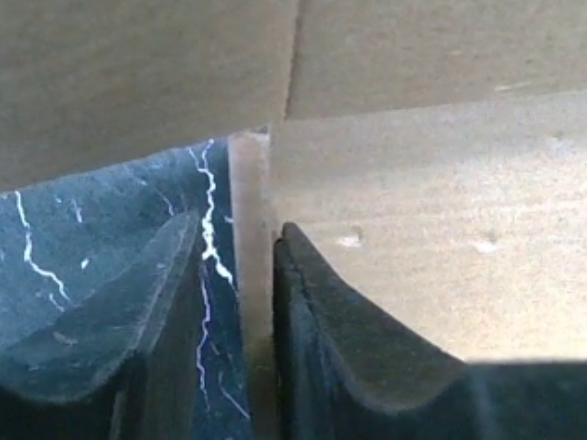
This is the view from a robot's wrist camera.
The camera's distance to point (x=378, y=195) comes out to 16.7 cm.
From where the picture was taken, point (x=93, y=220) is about 17.4 cm away.
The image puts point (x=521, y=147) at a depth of 16.7 cm.
